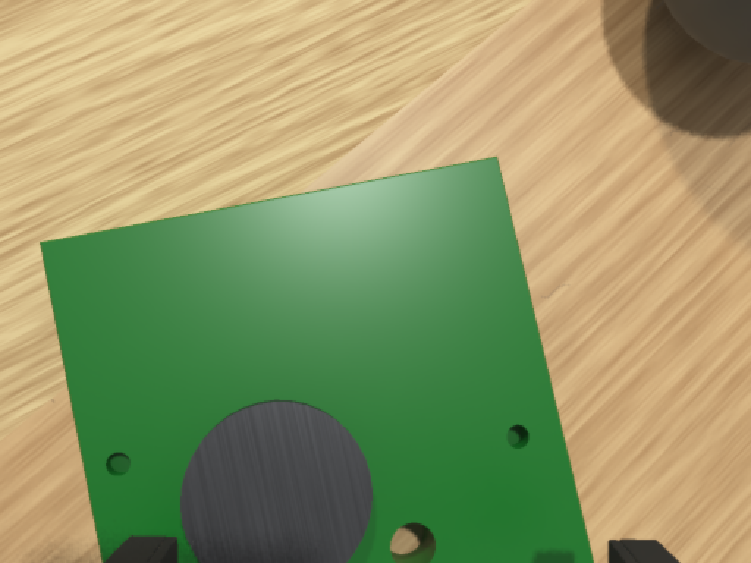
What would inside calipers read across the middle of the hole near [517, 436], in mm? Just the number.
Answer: 6
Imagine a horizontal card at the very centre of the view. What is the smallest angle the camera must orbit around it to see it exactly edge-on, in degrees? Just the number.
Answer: 80
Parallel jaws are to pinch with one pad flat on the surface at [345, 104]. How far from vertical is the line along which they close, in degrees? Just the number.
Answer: 0
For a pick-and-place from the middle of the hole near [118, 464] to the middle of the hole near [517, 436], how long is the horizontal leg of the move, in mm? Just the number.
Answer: 102
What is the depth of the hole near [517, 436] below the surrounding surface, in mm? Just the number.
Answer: 6
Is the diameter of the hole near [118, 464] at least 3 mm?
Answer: Yes.
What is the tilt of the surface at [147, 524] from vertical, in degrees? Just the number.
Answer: 90
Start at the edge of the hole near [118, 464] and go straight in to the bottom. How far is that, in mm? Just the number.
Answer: 5
